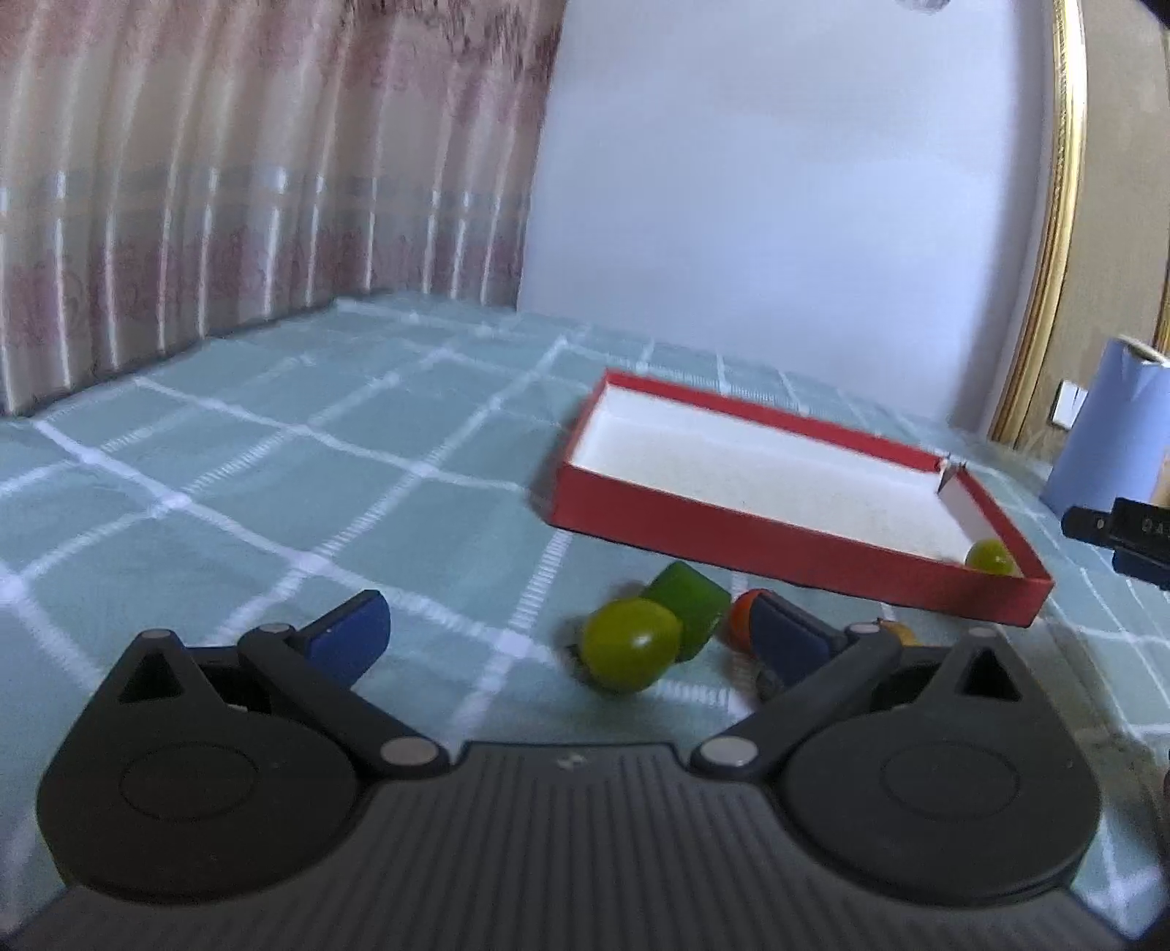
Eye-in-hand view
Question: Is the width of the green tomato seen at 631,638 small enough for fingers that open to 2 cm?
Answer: no

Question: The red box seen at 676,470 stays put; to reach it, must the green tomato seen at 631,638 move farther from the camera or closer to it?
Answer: farther

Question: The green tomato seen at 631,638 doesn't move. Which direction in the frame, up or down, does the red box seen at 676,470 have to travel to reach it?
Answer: down

